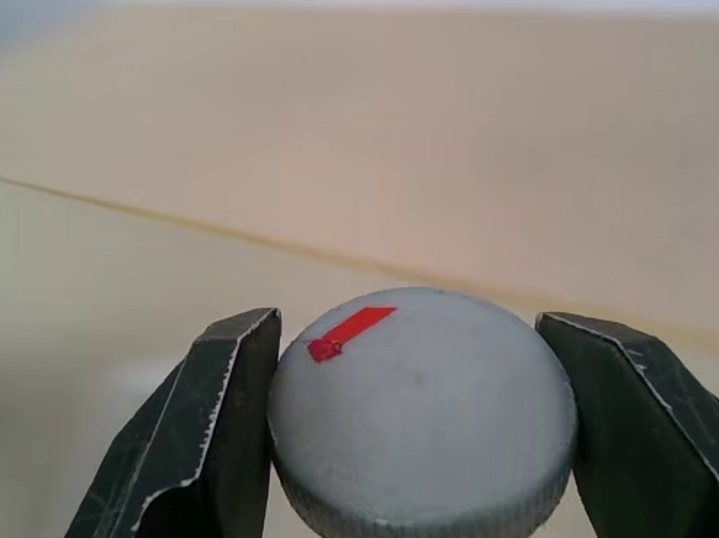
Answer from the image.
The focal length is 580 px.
Q1. Along the viewing direction, how far away is point (458, 481)?
A1. 3 inches

Q2. Compared with point (595, 324), is point (708, 420) closer to the camera? Reply YES or NO.
A2. YES

Q3. What's the depth of point (569, 457) in this frame?
A3. 3 inches

Q4. Taking 1.8 inches as the threshold, is the lid seen at (419, 422) beyond it from the camera? Reply YES or NO.
A4. YES

